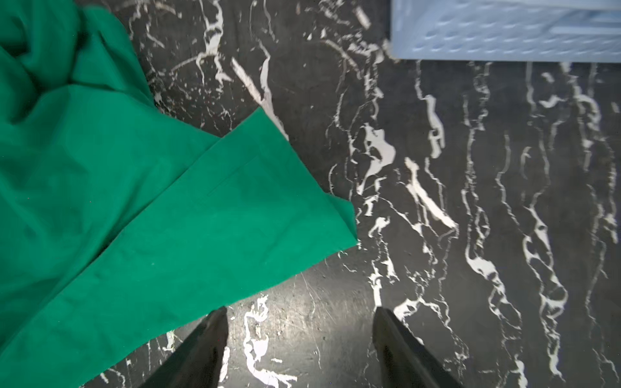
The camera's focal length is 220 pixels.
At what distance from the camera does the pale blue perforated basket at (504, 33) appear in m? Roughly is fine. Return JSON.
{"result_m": 0.15}
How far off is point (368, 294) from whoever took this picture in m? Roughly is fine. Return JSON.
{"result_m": 0.20}
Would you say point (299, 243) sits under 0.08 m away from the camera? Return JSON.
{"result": false}
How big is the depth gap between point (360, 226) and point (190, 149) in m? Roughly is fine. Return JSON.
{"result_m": 0.03}
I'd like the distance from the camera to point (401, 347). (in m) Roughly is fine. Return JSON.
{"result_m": 0.07}
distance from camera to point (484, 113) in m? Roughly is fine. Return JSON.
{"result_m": 0.20}
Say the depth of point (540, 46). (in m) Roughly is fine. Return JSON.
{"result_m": 0.17}
